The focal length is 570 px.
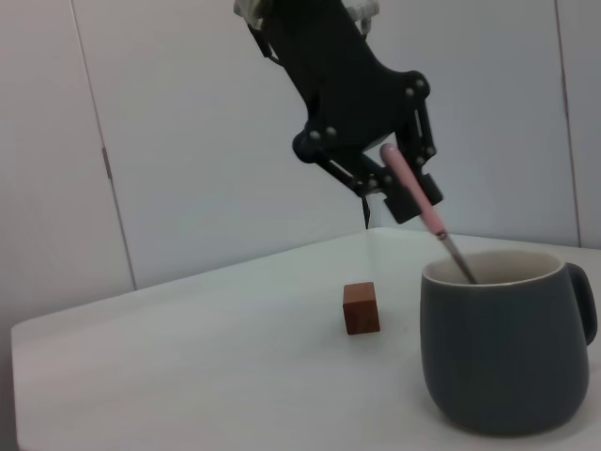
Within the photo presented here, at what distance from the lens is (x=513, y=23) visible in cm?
67.6

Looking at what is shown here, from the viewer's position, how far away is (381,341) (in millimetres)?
481

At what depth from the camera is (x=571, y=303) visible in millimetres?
314

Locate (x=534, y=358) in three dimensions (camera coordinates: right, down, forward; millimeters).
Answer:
(119, 69, 300)

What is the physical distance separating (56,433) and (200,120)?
539 millimetres

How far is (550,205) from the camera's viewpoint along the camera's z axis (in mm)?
697

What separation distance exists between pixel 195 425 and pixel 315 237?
1.913 ft

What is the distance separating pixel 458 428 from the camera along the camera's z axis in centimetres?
33.1

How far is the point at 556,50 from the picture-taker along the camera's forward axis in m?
0.640

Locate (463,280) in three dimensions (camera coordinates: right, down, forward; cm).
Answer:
(9.8, 3.4, 35.9)

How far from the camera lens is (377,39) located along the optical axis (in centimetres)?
87.6

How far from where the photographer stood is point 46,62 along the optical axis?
75.7 centimetres

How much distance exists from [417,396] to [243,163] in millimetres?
577

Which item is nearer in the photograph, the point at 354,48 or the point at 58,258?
the point at 354,48

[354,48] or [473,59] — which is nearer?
[354,48]

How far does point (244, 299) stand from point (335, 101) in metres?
0.382

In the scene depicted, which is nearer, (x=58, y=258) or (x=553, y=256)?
(x=553, y=256)
